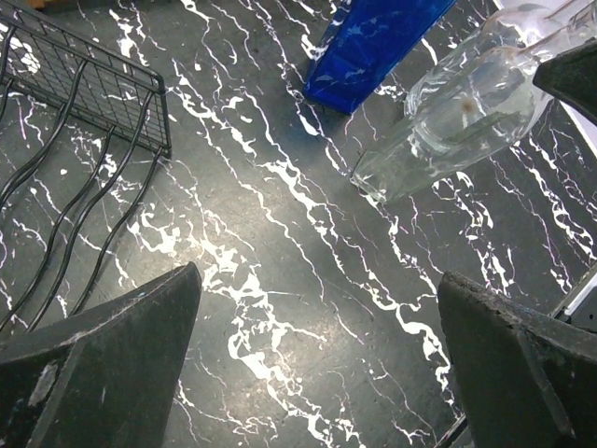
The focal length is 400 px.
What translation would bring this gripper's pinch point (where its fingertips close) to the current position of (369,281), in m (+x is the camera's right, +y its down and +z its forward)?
(0.066, 0.039, 0.258)

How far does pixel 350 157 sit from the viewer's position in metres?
0.427

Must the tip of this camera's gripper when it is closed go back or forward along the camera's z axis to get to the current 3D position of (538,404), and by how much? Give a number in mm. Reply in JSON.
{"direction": "back", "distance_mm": 73}

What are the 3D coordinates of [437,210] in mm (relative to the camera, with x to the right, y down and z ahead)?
(157, -15, 446)

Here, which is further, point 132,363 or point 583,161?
point 583,161

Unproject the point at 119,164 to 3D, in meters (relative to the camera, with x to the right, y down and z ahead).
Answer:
(-0.155, -0.052, 0.360)

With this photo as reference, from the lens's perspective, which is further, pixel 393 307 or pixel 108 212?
pixel 393 307

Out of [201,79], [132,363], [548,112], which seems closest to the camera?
[132,363]

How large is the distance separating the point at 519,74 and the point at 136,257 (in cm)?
32.1

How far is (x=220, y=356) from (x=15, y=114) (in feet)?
0.871

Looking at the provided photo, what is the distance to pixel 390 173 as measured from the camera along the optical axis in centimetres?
36.4

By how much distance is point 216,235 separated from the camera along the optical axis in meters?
0.373

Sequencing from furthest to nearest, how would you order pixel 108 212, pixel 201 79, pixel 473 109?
pixel 201 79, pixel 108 212, pixel 473 109

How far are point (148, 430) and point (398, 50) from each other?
0.315 m

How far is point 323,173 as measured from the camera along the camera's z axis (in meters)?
0.415

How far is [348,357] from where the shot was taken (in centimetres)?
38.6

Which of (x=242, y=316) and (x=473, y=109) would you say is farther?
(x=242, y=316)

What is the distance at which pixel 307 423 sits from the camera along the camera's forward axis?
36.4 cm

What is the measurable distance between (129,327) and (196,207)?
0.282 m

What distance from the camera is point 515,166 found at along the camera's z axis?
49.1cm

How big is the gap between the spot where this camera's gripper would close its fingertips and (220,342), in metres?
0.237

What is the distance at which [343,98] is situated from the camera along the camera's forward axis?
409mm

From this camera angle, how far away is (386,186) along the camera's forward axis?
0.385 meters

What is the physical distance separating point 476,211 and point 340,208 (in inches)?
6.79

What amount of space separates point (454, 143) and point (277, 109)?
192 mm

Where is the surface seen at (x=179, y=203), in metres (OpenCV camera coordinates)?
(-0.106, -0.019, 0.370)

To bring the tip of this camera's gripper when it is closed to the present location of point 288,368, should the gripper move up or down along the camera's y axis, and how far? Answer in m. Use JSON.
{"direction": "down", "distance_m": 0.113}
